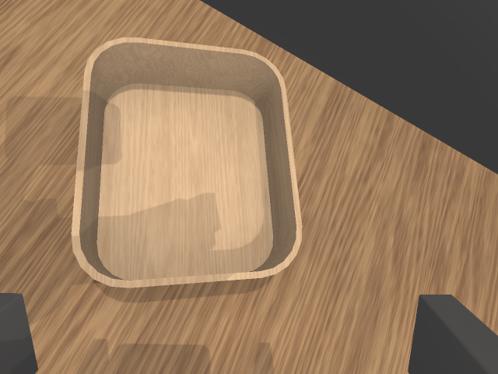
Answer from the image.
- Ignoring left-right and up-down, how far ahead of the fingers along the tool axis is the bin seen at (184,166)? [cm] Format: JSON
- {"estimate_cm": 18.4}
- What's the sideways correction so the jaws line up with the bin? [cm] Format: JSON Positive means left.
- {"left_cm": 4.8}
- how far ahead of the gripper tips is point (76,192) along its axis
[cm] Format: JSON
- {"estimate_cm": 10.8}
